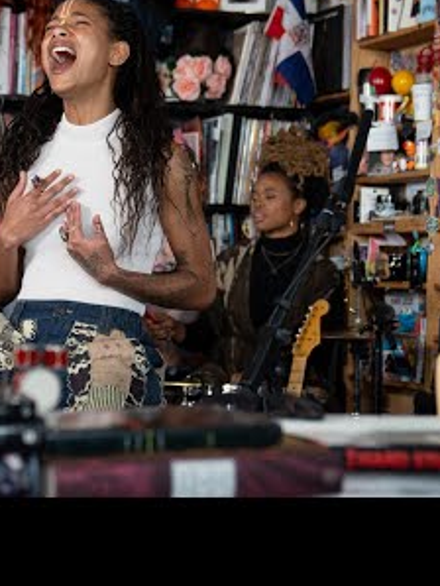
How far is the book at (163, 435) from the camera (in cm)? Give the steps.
Edges: (43, 435), (279, 424)
Physical size across the line of sight ≈ 22.9 cm
Size in the image = √((279 - 43)² + (435 - 424)²) = 236 px
Focal length ≈ 1260 px
Depth = focal length · physical size / size in the image = 1260 · 22.9 / 236 = 122.3 cm
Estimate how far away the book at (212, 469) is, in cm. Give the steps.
Edges: (48, 470), (343, 470)
Physical size across the line of sight ≈ 27.6 cm
Size in the image = 343 - 48 = 295 px
Depth = focal length · physical size / size in the image = 1260 · 27.6 / 295 = 117.9 cm
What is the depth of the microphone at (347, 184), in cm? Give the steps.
Edges: (373, 112), (324, 237)
Physical size across the line of sight ≈ 28.9 cm
Size in the image = √((373 - 324)² + (237 - 112)²) = 134 px
Depth = focal length · physical size / size in the image = 1260 · 28.9 / 134 = 271.7 cm
